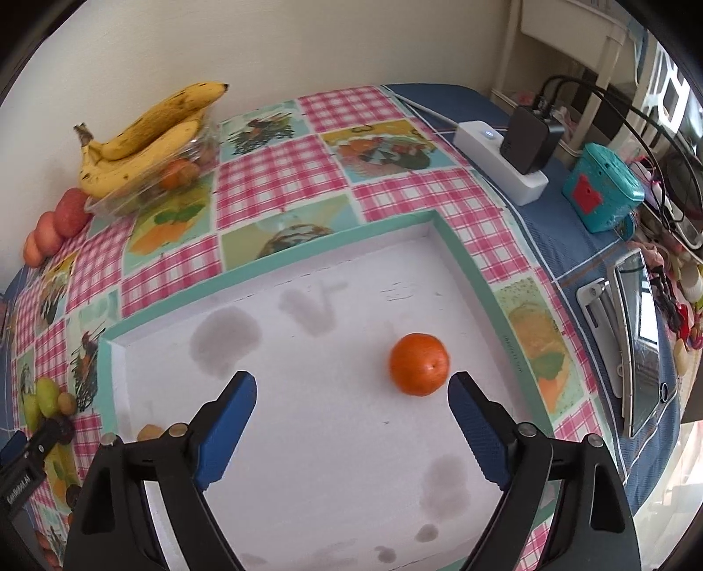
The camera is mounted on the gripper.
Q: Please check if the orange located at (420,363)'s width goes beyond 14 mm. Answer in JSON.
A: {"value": true}
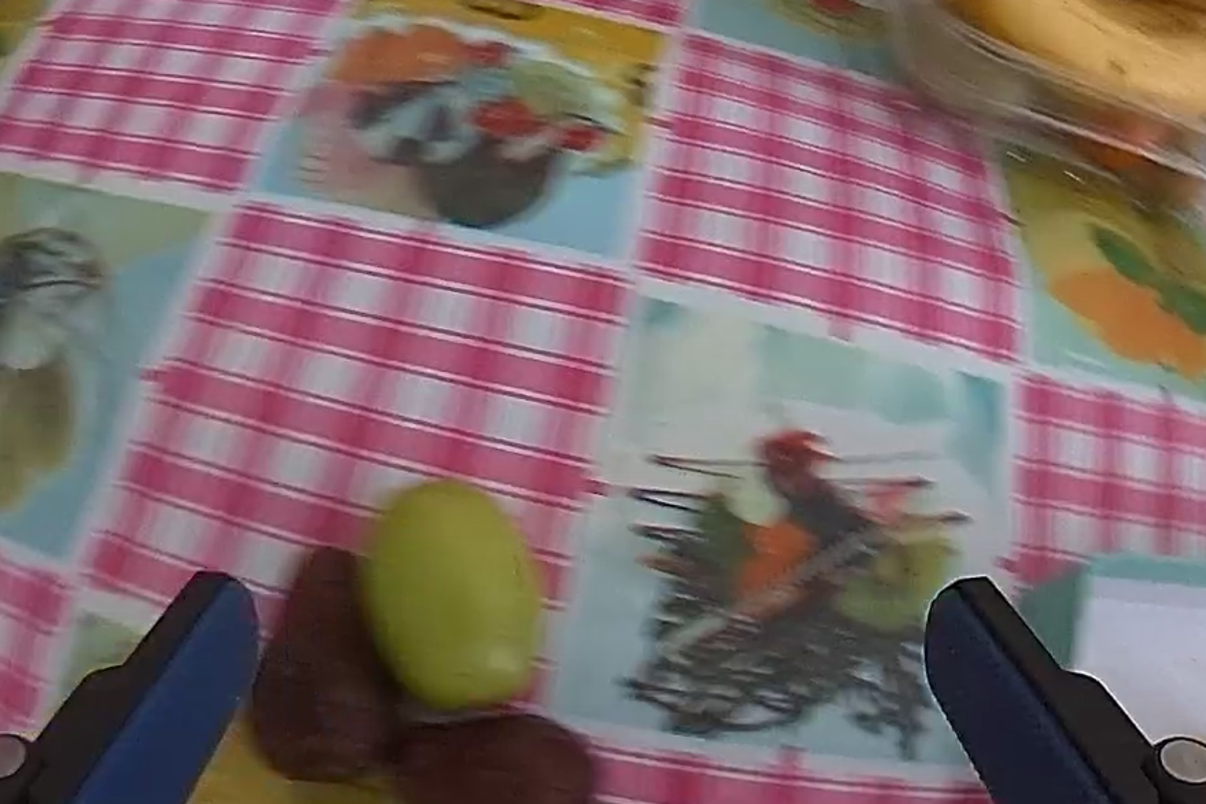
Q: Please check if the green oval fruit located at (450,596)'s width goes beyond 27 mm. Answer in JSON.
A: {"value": true}
